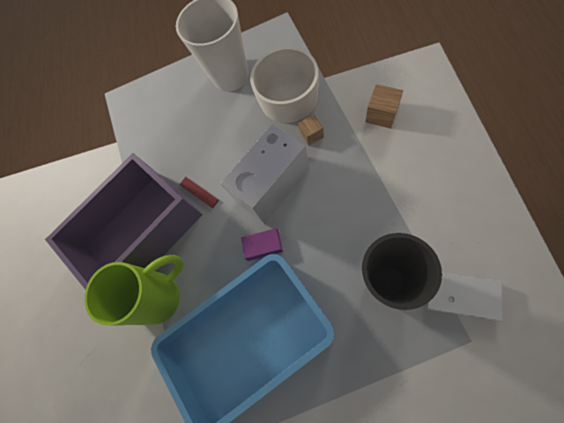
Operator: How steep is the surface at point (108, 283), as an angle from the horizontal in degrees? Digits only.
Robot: 90
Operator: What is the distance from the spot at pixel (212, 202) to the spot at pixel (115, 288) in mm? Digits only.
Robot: 171
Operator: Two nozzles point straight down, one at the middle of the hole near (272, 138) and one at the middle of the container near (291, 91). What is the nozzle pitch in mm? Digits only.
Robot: 117
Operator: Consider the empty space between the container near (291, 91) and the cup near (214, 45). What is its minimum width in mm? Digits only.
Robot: 26
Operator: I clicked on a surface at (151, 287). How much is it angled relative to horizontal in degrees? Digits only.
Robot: 90
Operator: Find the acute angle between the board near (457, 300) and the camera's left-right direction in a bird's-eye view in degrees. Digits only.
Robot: 10
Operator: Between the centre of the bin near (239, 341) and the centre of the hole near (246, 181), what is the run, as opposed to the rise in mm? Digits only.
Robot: 189
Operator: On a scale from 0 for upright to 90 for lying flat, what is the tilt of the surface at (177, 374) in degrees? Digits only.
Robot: 1
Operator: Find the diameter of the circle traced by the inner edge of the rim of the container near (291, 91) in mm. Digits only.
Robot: 91
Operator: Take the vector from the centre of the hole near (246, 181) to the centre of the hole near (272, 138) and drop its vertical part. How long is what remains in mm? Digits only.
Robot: 67
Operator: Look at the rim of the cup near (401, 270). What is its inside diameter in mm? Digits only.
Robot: 67
